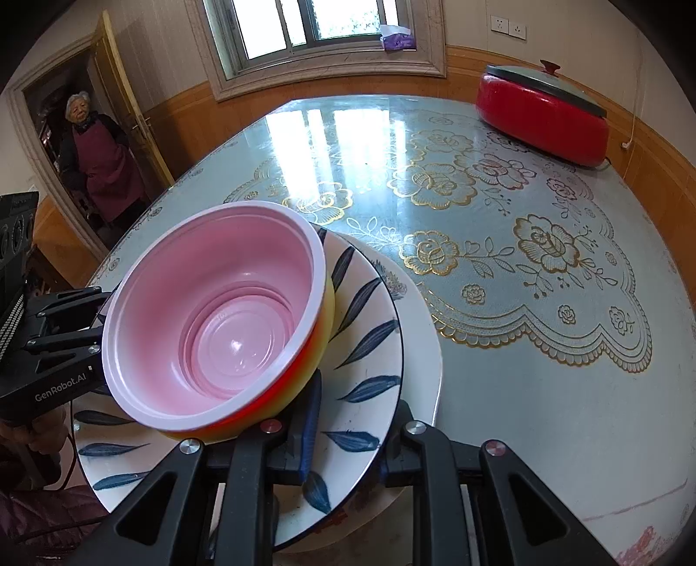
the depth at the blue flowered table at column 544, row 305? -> It's about 18.1 centimeters away.
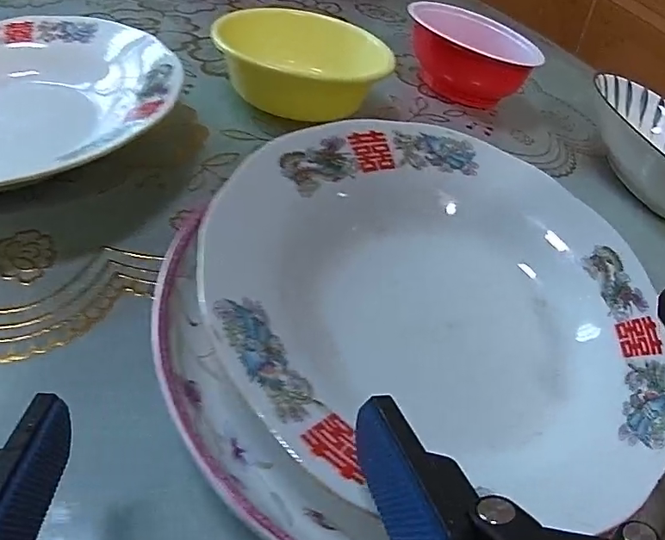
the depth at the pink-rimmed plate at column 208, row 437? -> It's about 13.7 centimeters away.
